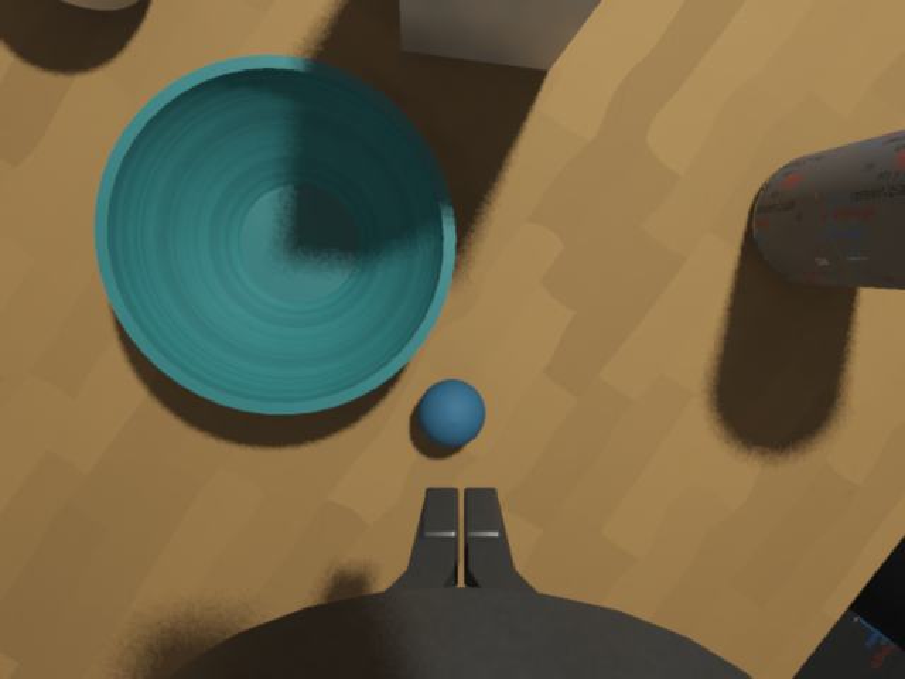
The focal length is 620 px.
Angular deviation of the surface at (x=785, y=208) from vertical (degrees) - 0°
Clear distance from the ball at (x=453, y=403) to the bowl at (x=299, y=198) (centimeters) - 3 cm
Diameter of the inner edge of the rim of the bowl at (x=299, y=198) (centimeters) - 11 cm
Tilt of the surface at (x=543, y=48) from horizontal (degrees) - 90°
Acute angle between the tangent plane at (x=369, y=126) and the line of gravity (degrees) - 33°
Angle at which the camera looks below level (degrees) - 82°
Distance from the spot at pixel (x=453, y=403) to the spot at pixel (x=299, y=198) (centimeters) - 10 cm
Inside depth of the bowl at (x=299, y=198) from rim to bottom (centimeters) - 4 cm
